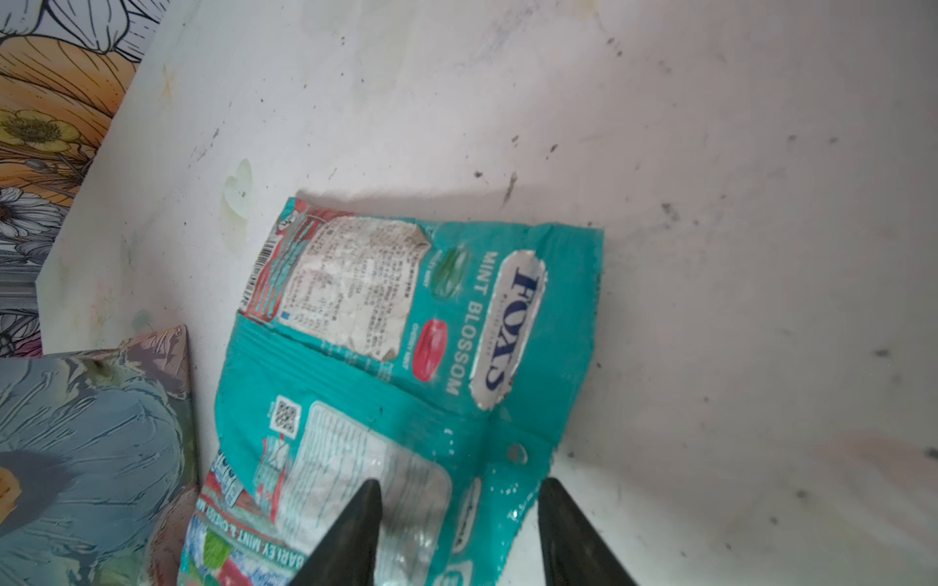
Q: What is the remaining forward travel for the fingers to reach the teal snack packet at (412, 343)?
A: 1.9 centimeters
Q: What is the lateral distance, with direction, from the gripper tips to the teal snack packet at (412, 343)?
A: 1.5 centimeters left
